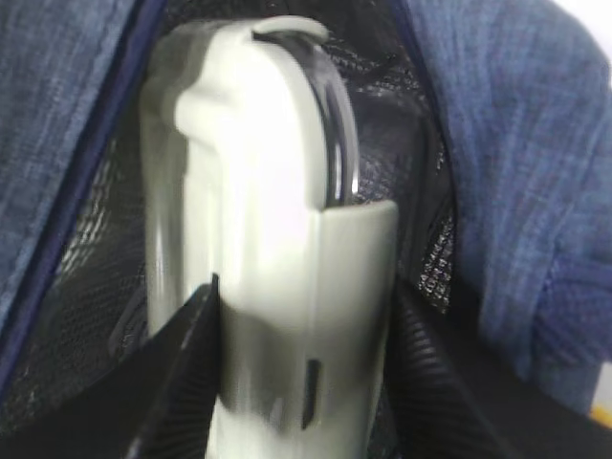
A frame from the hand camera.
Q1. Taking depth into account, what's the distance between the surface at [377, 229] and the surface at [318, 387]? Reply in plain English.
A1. The vector from the surface at [377, 229] to the surface at [318, 387] has a length of 0.034 meters.

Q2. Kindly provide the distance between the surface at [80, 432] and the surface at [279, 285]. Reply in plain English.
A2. The surface at [80, 432] and the surface at [279, 285] sit about 0.040 meters from each other.

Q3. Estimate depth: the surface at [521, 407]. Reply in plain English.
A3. The estimated depth of the surface at [521, 407] from the camera is 0.067 meters.

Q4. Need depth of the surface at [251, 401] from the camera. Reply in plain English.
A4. The range from the camera to the surface at [251, 401] is 0.098 meters.

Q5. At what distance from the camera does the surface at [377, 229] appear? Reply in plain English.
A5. The surface at [377, 229] sits 0.089 meters from the camera.

